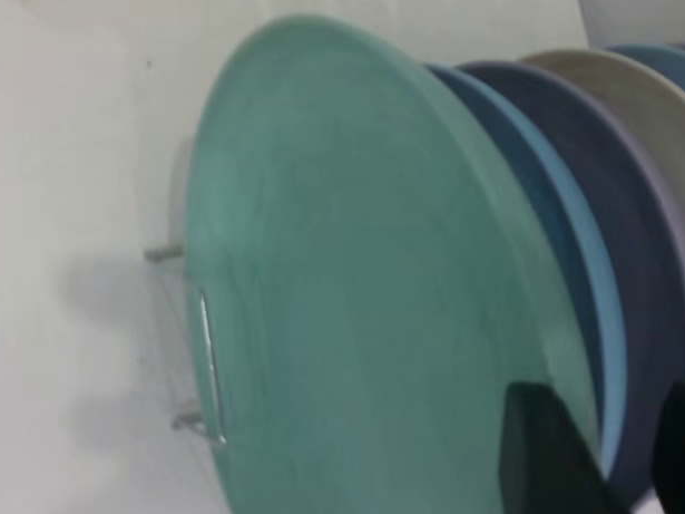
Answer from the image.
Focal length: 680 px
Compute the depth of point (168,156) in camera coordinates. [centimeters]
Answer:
about 35 centimeters
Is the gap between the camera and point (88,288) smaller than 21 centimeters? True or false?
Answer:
false
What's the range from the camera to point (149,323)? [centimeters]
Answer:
about 34 centimeters
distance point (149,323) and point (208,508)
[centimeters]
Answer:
about 10 centimeters
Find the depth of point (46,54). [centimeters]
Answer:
about 33 centimeters
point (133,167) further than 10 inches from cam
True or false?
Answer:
true
